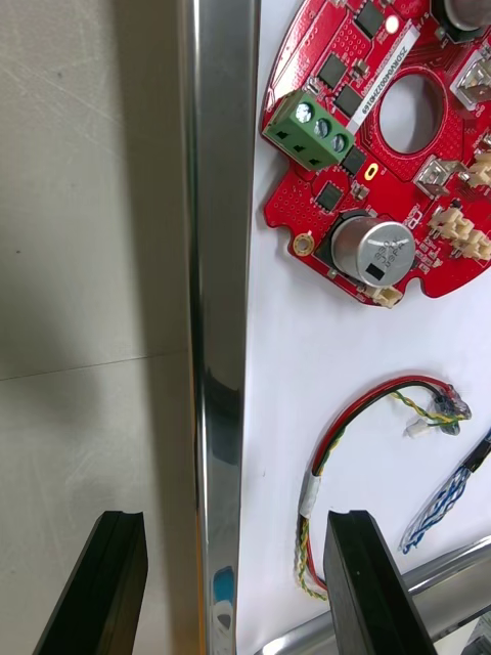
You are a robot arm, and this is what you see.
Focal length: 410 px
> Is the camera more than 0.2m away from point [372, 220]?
No
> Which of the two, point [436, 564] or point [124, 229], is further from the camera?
point [436, 564]
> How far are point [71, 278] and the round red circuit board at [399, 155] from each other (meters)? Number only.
0.093
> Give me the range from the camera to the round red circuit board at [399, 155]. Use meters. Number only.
0.110
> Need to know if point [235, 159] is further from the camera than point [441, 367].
No
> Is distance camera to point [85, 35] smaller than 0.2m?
Yes
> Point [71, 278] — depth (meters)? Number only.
0.097
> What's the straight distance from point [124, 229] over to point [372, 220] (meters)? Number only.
0.065
